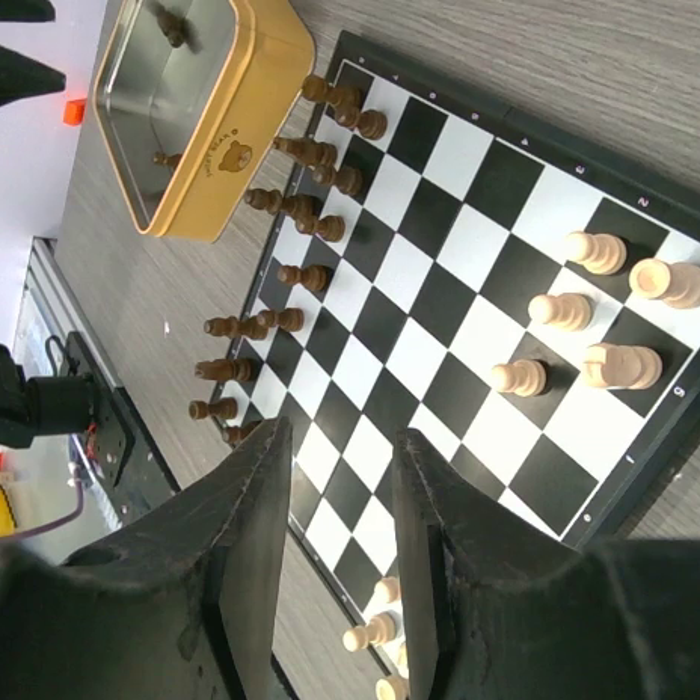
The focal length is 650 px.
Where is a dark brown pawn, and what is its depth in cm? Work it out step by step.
Location: (221, 370)
Edge pixels: (195, 370), (252, 370)
Span in the image = 252 - 195 = 57 px
Physical span ≈ 3.9 cm
Depth = focal length · physical span / span in the image = 650 · 3.9 / 57 = 44.5 cm
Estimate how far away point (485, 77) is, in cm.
32.2
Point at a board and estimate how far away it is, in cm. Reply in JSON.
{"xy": [486, 181], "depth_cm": 30.3}
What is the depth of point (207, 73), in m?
0.528
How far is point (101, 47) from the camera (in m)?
0.711
